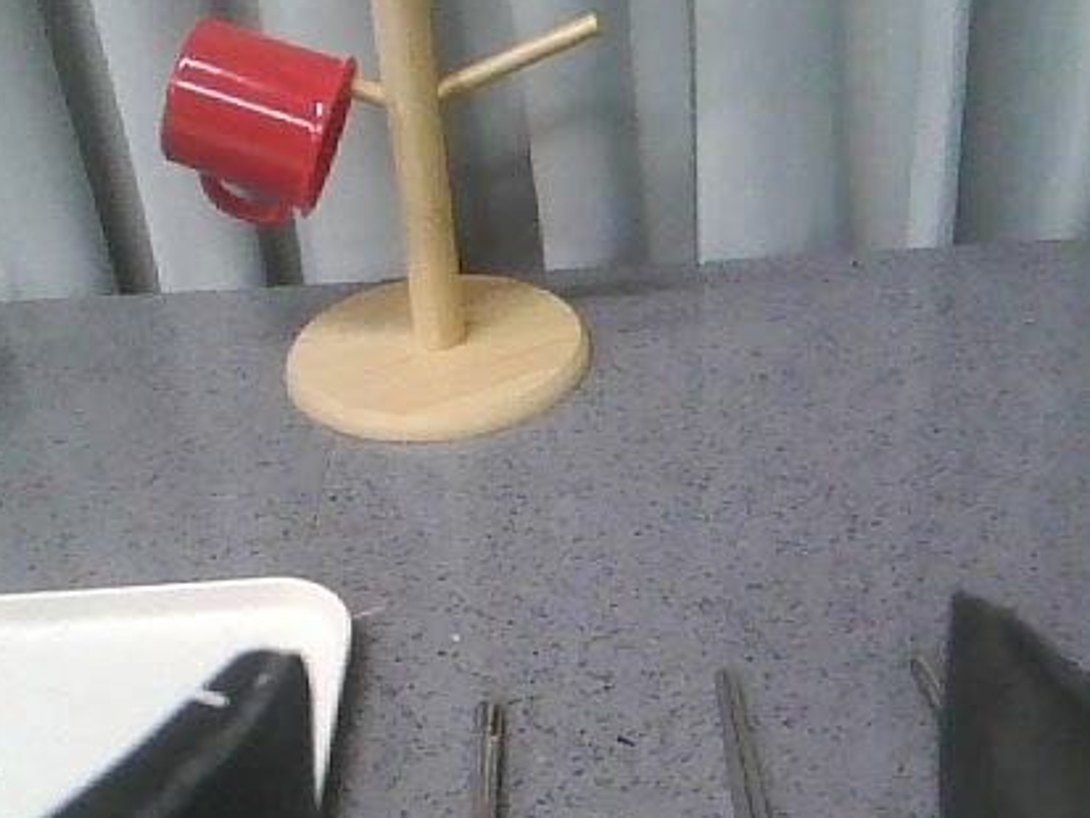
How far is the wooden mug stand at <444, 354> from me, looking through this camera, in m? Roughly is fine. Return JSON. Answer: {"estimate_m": 0.63}
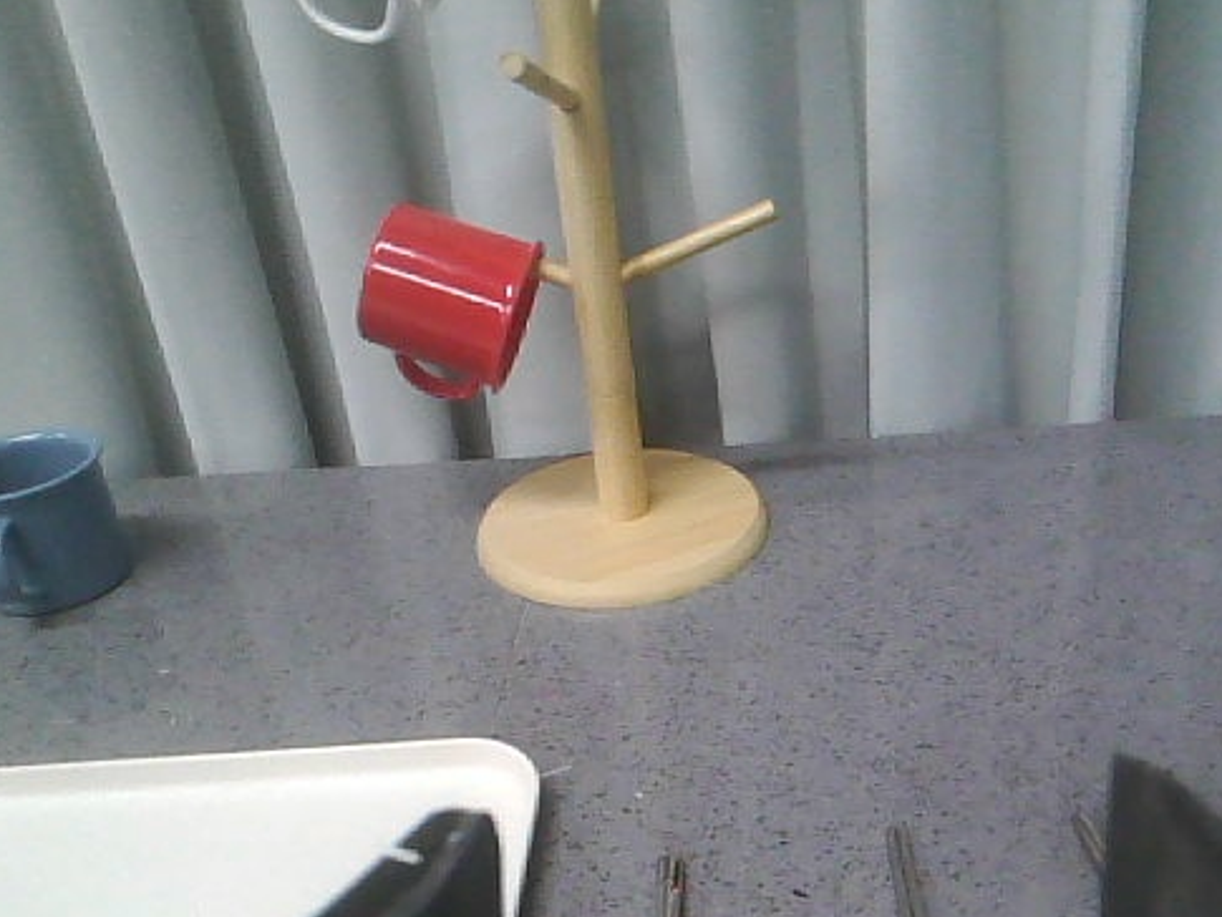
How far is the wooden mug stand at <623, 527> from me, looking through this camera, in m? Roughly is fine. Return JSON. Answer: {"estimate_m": 0.63}
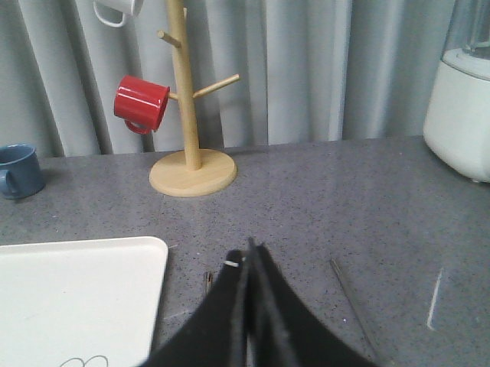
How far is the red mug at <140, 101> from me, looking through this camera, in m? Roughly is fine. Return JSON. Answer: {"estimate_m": 0.55}
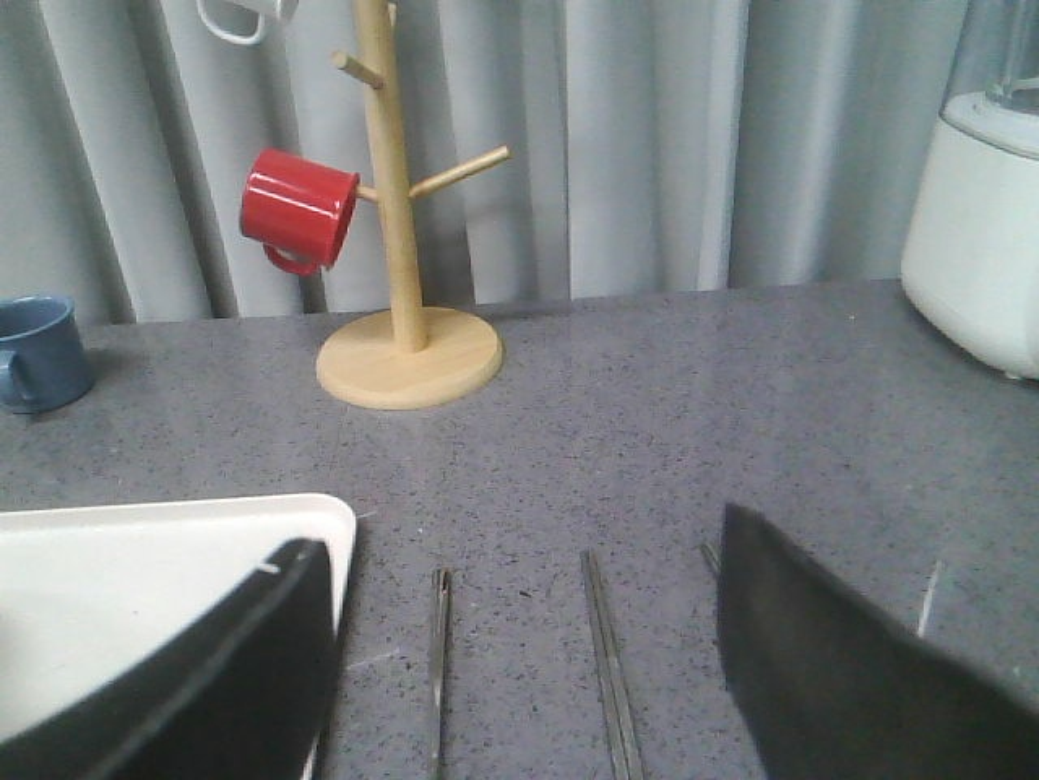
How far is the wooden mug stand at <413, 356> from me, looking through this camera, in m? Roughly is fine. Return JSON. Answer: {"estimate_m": 0.63}
